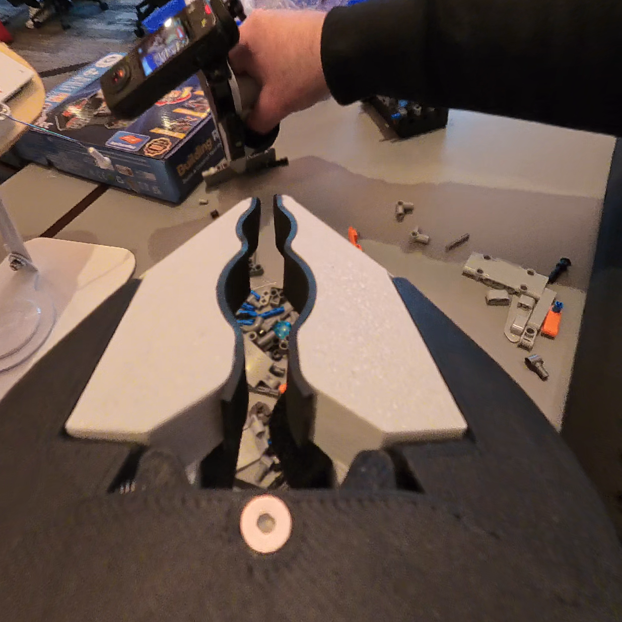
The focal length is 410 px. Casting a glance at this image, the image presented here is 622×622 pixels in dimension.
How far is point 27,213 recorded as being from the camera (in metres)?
0.463

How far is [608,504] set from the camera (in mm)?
246

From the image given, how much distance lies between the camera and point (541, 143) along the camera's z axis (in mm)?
423

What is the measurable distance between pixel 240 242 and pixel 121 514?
0.222 ft

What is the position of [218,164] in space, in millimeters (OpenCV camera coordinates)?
(-117, -186, 473)

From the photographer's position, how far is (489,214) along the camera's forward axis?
38.1 centimetres

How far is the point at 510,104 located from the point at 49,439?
11.82 inches

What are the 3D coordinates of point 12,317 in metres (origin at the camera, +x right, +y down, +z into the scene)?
(-0.284, 0.003, 0.363)

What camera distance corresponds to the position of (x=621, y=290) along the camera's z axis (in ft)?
1.012

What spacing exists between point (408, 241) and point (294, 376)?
323 mm

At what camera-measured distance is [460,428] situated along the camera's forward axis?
2.78 inches

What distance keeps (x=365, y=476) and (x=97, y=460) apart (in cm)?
3.9

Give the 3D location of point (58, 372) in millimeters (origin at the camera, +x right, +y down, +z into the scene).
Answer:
(-46, 10, 71)

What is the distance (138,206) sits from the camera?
0.447 meters

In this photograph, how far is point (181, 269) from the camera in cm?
9.5

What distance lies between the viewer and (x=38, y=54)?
266.0cm
